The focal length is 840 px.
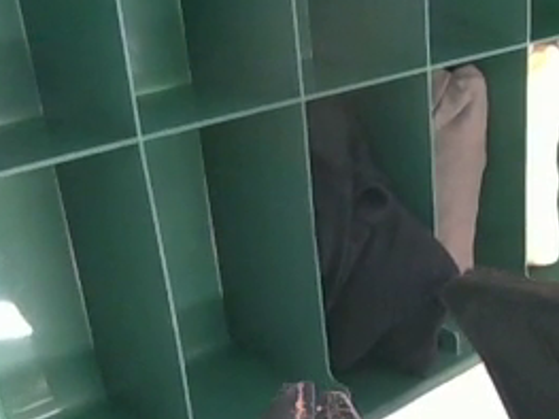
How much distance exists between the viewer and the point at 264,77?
28.5 centimetres

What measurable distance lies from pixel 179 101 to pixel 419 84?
0.088 m

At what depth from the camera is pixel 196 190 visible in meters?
0.328

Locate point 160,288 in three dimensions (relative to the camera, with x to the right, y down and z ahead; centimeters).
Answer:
(-3.6, 2.4, 25.3)

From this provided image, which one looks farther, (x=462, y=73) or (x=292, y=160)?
(x=462, y=73)

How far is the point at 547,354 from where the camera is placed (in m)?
0.251

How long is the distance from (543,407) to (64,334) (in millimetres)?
171

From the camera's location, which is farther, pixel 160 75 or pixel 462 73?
pixel 462 73

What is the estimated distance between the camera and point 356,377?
12.62 inches

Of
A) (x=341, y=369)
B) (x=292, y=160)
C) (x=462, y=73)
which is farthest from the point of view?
(x=462, y=73)

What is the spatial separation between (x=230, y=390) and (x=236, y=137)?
0.314 ft

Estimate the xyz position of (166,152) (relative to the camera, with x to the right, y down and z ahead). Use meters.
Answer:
(-0.042, -0.021, 0.318)

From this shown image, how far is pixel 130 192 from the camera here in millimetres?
251

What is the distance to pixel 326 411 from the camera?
127 mm

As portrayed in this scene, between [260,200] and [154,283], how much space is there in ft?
0.202

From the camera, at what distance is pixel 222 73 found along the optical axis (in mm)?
304

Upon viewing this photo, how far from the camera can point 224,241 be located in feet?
1.083

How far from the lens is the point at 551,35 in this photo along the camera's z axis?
0.354 metres

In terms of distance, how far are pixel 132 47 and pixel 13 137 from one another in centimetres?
6.2

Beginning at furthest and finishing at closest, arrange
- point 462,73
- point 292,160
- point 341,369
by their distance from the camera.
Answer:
point 462,73 > point 341,369 > point 292,160

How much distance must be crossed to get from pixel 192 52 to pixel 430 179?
0.329 ft

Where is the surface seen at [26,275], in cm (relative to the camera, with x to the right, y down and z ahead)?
(-8.8, 2.3, 29.5)
